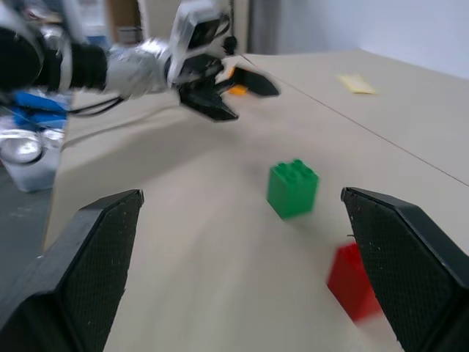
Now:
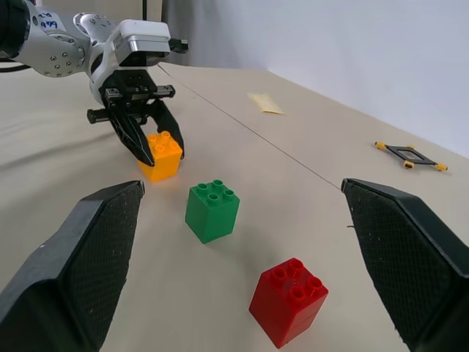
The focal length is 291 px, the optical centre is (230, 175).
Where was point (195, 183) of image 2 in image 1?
[275, 162]
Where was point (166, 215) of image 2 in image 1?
[248, 192]
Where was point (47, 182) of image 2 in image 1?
[150, 164]
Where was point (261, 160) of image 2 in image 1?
[348, 141]
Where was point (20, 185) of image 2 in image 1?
[131, 166]
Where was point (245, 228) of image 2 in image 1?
[325, 207]
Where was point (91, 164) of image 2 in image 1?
[184, 149]
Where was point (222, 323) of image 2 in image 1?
[297, 291]
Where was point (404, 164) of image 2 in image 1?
out of view
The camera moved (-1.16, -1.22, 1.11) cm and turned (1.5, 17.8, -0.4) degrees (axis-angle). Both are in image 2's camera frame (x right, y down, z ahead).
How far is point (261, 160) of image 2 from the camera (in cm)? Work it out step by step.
In image 1: (348, 141)
Lens distortion: small
With the camera's turn undone = (348, 141) rotated by (-1.5, -17.8, 0.4) degrees = (252, 151)
Shift in x = 252 - 261 = -9 px, too small to triangulate
Depth by eye ≈ 40.2 cm
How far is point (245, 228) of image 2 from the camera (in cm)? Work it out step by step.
In image 1: (325, 207)
Lens distortion: small
With the camera's turn undone = (325, 207) rotated by (-1.5, -17.8, 0.4) degrees = (231, 213)
Shift in y = 213 - 228 = -15 px
Pixels from centre = 213 - 175 = 38 px
Depth = (focal length × move down - pixels from centre × move ahead) / shift = (291 × (-1.22) - 38 × 1.11) / (-15) = (-355.02 - 42.18) / (-15) = -397.2 / (-15) = 26.5 cm
